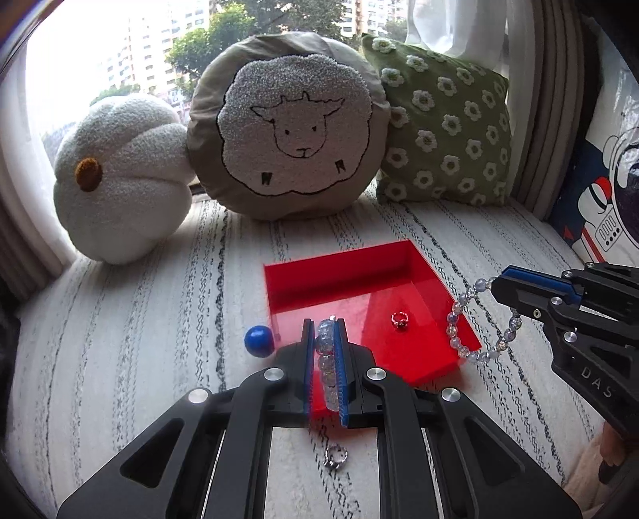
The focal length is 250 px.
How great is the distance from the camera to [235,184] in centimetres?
37.3

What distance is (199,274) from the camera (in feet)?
1.175

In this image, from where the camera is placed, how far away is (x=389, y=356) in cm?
26.2

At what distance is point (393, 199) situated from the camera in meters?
0.487

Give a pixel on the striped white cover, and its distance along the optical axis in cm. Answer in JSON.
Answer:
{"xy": [140, 339], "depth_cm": 27.1}

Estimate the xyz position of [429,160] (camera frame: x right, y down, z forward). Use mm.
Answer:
(223, -209, 424)

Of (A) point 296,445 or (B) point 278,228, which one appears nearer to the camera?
(A) point 296,445

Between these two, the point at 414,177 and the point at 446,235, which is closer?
the point at 446,235

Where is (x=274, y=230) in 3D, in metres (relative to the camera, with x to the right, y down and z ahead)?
(-0.078, -0.062, 0.431)

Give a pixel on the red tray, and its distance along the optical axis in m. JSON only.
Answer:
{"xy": [340, 276], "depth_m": 0.329}

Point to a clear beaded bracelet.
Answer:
[326,361]

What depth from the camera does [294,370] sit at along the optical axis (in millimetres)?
82

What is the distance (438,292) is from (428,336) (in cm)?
5.7

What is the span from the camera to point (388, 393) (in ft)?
0.216

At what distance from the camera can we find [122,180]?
0.283 meters

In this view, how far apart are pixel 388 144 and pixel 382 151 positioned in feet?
0.078

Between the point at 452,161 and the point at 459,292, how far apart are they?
0.277m

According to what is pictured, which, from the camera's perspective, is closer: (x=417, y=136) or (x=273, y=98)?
(x=273, y=98)

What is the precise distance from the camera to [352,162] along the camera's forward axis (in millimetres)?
384

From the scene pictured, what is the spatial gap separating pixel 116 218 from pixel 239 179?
0.227 m
